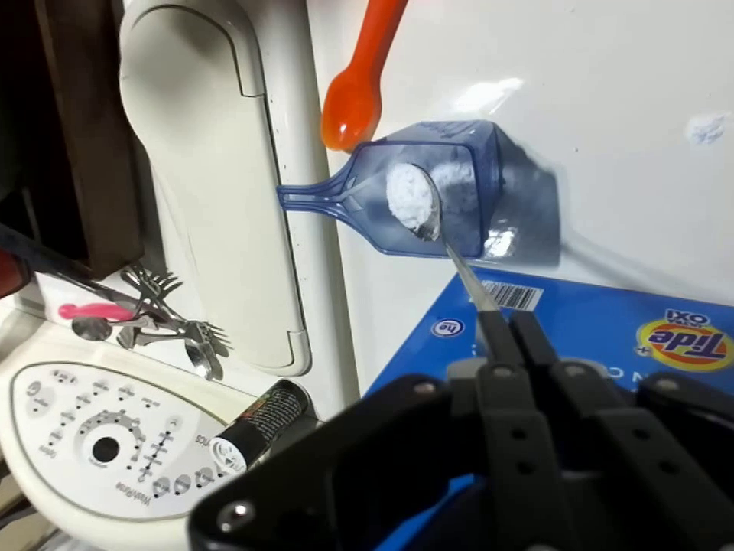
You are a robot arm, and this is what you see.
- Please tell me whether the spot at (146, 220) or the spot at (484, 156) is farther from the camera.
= spot at (146, 220)
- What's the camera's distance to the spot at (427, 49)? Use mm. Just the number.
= 328
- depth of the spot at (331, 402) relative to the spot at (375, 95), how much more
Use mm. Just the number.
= 177
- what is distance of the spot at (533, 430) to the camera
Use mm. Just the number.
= 96
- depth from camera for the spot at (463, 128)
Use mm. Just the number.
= 308
